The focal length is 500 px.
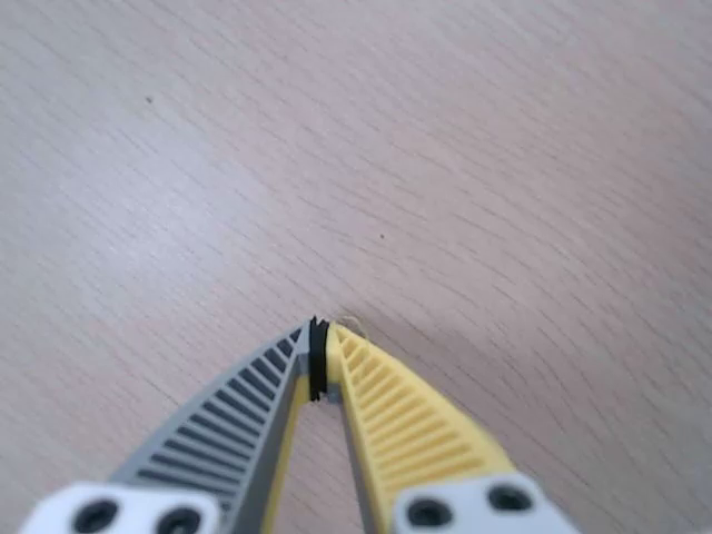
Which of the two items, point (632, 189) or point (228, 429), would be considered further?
point (632, 189)

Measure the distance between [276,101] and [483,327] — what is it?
0.247 ft

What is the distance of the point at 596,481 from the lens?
0.126 metres

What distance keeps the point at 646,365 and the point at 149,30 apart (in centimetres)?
14.6

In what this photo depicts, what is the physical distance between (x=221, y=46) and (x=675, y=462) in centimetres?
15.0

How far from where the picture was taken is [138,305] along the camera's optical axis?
0.441 ft

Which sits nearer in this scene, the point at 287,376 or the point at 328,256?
the point at 287,376

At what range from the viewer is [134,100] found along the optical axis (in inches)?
5.04

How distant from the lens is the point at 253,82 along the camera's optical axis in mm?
124

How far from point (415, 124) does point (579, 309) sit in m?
0.059

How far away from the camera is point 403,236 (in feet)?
0.408

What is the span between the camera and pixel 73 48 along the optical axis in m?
0.128

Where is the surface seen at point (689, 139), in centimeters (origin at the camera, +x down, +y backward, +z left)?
(-2.7, -11.5, -7.8)

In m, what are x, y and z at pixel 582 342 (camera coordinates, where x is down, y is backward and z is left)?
(0.020, -0.123, -0.058)

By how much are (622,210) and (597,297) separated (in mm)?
21

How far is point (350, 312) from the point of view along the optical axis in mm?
128

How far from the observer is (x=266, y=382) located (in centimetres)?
10.2

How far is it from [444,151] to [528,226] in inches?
1.06

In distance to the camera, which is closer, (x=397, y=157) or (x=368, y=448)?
(x=368, y=448)

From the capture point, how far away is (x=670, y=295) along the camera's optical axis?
119 mm

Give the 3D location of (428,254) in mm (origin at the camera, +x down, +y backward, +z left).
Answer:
(-2, -124, -21)
